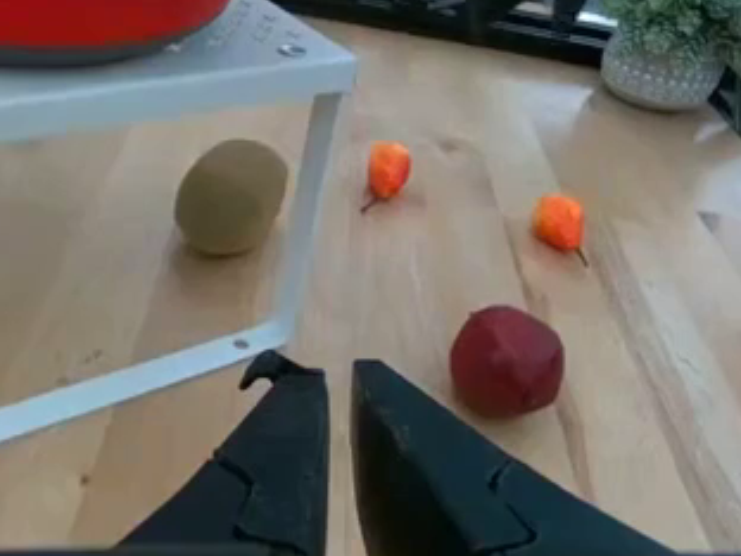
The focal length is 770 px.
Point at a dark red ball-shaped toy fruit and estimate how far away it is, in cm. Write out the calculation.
Position in the image: (507, 350)
Edge pixels: (450, 362), (564, 362)
Apparent size = 564 - 450 = 114 px
True size: about 4.5 cm
Depth = focal length * true size / apparent size = 770 * 4.5 / 114 = 30.4 cm
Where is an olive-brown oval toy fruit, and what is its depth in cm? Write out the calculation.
Position in the image: (233, 186)
Edge pixels: (210, 255), (248, 140)
Apparent size = sqrt((248 - 210)^2 + (255 - 140)^2) = 121 px
True size: about 6.2 cm
Depth = focal length * true size / apparent size = 770 * 6.2 / 121 = 39.5 cm
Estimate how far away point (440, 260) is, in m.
0.420
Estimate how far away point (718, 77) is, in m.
0.613
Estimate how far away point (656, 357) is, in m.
0.377
